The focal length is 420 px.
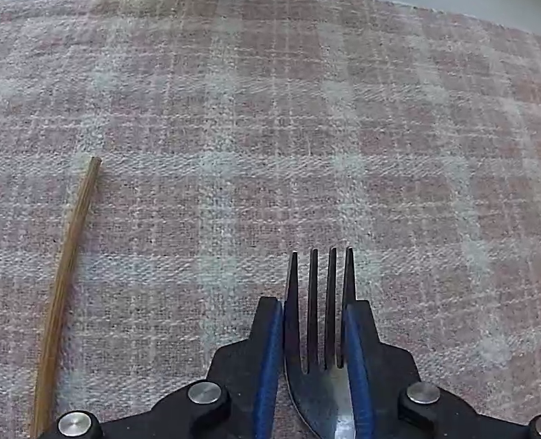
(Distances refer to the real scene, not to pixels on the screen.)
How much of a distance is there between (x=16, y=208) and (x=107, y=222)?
1.44 inches

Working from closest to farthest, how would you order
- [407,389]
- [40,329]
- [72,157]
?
[407,389]
[40,329]
[72,157]

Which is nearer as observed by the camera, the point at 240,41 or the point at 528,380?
the point at 528,380

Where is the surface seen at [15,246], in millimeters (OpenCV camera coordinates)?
(-89, 10, 128)

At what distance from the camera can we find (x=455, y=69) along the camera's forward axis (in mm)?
193

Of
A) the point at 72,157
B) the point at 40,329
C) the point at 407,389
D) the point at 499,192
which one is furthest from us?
the point at 499,192

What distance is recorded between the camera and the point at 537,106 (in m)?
0.194

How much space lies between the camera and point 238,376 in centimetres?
8.7

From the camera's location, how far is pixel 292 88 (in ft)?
0.561

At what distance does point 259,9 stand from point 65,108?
0.104 m

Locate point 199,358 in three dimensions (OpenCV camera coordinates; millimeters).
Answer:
(-22, 42, 124)

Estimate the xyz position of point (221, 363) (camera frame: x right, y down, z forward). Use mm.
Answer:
(-12, 32, 92)

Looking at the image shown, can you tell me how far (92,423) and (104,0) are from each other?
0.625 feet

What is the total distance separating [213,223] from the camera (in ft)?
0.466

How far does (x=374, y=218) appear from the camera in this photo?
0.151 m

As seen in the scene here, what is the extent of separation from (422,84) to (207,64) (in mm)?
99

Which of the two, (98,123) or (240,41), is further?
(240,41)

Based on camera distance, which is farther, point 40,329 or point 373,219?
point 373,219

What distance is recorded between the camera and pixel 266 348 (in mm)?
96

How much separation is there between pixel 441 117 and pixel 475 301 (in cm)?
8.5

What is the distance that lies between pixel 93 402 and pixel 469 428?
0.341ft

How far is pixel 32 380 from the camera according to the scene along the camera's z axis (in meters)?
0.112

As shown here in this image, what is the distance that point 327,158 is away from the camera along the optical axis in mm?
159
